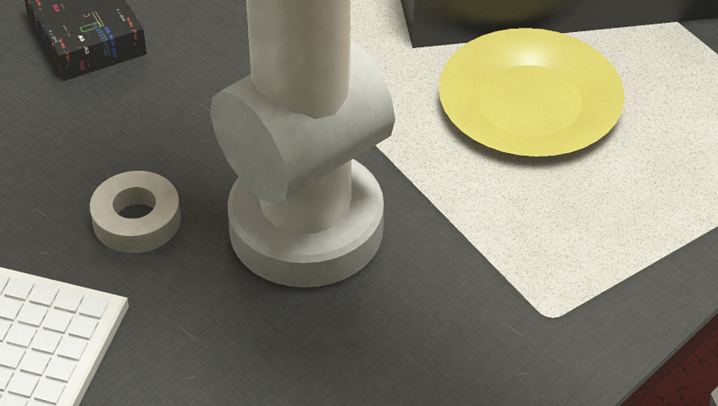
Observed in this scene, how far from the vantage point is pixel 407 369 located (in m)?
1.15

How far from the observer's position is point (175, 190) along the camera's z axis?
1.23 meters

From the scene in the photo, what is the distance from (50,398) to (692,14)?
0.63 meters

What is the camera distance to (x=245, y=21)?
1.39 meters

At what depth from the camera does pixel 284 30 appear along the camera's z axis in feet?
3.42

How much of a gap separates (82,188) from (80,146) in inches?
1.76

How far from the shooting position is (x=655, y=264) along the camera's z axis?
3.968 feet

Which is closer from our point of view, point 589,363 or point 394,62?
point 589,363

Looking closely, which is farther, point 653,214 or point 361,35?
point 361,35

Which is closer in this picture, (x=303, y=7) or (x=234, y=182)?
(x=303, y=7)

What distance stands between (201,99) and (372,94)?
24.6 cm

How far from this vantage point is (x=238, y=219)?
119.2 centimetres

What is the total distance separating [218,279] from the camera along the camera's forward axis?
1.20 meters

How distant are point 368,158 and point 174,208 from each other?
160 millimetres

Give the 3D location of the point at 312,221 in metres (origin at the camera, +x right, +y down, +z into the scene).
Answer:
(-0.033, 0.013, 1.174)

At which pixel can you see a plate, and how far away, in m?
(531, 92), 1.322 m

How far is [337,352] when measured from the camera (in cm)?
115.5

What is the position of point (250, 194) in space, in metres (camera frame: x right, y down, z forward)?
(-0.079, -0.006, 1.209)
